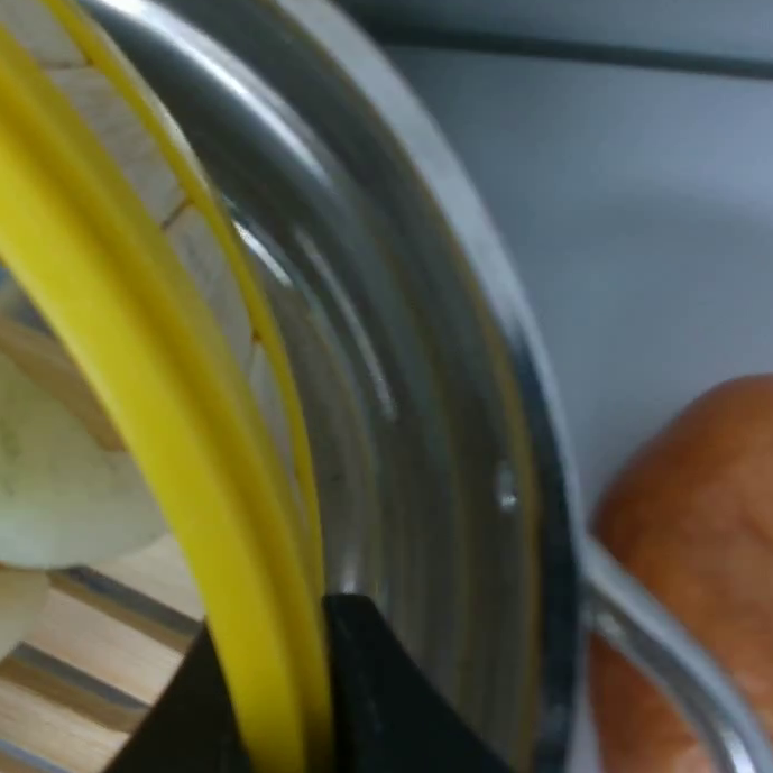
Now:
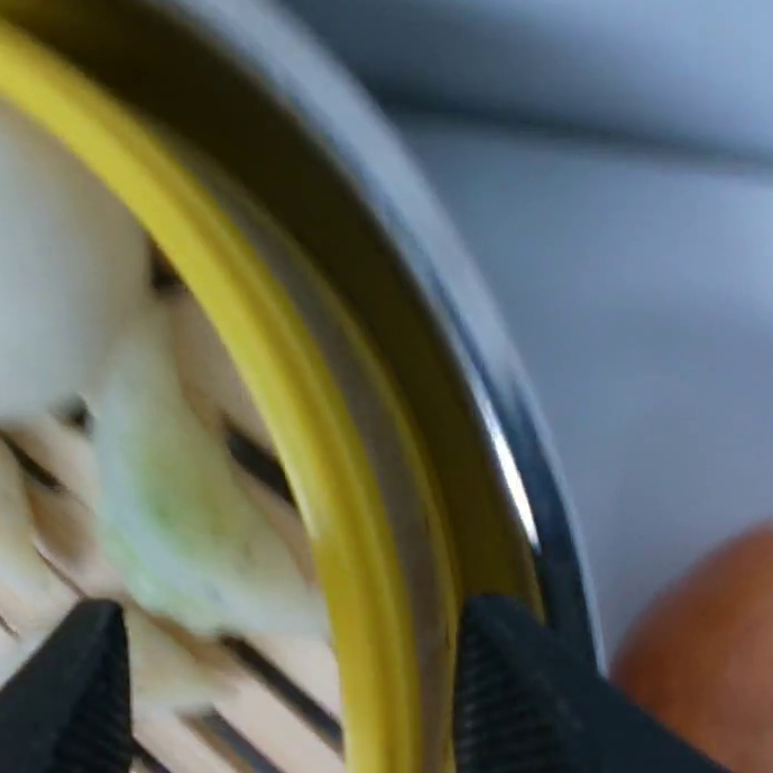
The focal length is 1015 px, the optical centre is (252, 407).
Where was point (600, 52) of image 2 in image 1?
out of view
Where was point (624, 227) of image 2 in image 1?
[602, 137]
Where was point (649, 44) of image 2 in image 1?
out of view
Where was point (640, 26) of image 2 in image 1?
out of view
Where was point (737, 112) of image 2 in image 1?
[701, 24]
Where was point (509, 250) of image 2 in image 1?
[497, 165]
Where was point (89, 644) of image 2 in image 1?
on the gripper
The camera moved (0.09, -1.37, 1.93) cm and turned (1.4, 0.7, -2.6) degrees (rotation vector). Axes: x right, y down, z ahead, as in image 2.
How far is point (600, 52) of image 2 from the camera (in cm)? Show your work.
Same point in image 1: out of view, so can't triangulate
Depth by eye: about 19.5 cm
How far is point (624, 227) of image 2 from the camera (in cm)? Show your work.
Same point in image 1: (602, 137)
Lens distortion: small
With the camera's turn undone = (602, 137) rotated by (-1.4, -0.7, 2.6) degrees = (597, 180)
Shift in y = 180 - 227 = -47 px
Pixels from centre = 180 - 407 = -227 px
Depth = (focal length * move down - pixels from centre * move ahead) / shift = (1015 * (-1.37) - (-227) * 1.93) / (-47) = (-1390.55 - (-438.11)) / (-47) = -952.44 / (-47) = 20.3 cm
